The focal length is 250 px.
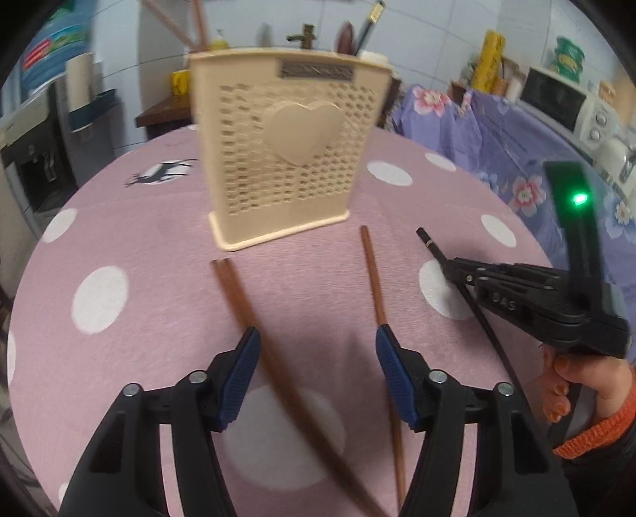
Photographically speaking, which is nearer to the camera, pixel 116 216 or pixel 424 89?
pixel 116 216

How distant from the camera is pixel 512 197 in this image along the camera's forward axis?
599 millimetres

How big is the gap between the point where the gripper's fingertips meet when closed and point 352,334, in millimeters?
43

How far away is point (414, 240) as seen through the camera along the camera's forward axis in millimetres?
237

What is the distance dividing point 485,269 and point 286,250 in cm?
16.8

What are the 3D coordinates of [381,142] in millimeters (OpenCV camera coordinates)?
(118, -236, 410)

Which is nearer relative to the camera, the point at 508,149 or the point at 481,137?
the point at 508,149

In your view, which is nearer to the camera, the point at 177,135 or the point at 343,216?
the point at 343,216

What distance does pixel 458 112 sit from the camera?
1.957 ft

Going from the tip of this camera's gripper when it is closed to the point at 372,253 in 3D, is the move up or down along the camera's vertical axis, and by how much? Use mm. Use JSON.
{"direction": "up", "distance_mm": 47}

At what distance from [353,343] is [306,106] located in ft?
0.52

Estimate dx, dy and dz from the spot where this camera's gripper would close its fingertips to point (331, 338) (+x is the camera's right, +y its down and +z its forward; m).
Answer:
(0.009, 0.014, 0.030)

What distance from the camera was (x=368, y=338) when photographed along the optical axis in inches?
6.44

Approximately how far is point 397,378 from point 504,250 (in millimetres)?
290

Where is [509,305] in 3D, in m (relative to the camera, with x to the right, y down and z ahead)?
(0.113, 0.022, 0.111)

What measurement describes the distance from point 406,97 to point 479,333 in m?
0.76

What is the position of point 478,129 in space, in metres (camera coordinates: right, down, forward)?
(0.636, -0.546, 0.701)

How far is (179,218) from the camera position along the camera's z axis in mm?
215

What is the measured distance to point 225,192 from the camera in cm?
15.3

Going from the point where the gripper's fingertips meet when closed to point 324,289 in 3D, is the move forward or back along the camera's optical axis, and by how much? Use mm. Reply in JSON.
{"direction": "forward", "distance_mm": 55}

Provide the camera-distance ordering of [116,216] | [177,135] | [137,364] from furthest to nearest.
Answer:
[177,135] → [116,216] → [137,364]

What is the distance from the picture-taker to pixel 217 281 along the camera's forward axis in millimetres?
176

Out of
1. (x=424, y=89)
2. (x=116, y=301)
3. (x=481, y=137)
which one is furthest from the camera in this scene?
(x=481, y=137)

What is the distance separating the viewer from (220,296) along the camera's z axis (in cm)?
16.9

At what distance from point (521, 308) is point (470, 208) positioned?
0.856ft

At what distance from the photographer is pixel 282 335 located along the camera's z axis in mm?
157

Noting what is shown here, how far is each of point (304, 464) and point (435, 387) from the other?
93 mm
